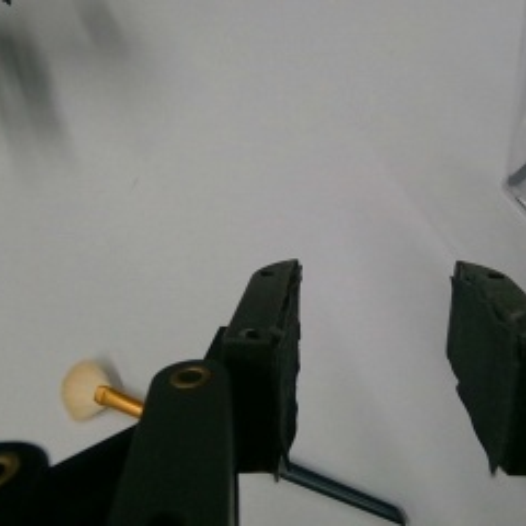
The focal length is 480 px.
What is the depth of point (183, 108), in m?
0.290
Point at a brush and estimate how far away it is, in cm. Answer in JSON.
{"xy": [90, 395], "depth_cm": 21.3}
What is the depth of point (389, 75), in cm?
25.7
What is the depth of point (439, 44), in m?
0.257
